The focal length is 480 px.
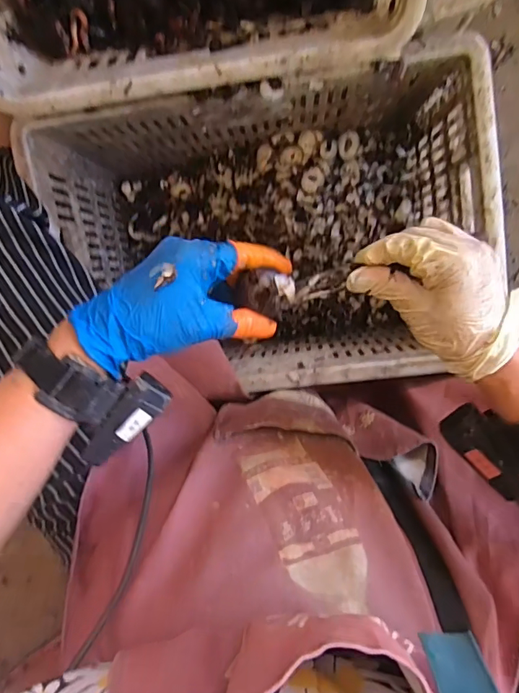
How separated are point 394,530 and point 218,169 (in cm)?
51.7

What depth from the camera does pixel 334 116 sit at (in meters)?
0.560

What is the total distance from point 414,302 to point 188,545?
0.232 meters

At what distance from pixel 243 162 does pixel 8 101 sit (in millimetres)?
334

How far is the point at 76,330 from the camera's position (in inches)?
11.75

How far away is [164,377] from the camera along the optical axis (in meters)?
0.468

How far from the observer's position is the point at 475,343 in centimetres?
30.5

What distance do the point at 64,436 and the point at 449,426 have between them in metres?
0.271

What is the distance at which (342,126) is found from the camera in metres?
0.604

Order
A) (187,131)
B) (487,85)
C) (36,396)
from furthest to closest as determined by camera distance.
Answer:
(187,131) → (487,85) → (36,396)

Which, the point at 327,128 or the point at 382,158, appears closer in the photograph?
the point at 327,128

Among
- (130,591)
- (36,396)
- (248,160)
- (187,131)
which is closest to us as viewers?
(36,396)

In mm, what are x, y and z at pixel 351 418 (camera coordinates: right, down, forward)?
(97, 76, 503)

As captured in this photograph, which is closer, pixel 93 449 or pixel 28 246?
pixel 93 449

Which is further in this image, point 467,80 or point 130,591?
point 467,80

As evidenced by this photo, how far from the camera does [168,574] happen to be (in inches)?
12.85

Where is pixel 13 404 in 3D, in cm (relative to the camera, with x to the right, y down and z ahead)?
(-15.0, 3.5, 29.1)

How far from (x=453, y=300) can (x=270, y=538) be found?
0.663ft

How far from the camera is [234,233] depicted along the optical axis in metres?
0.676

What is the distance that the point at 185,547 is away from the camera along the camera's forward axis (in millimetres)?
340

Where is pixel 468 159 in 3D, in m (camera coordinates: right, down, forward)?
(0.211, -0.188, 0.474)

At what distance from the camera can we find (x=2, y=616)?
3.177 feet
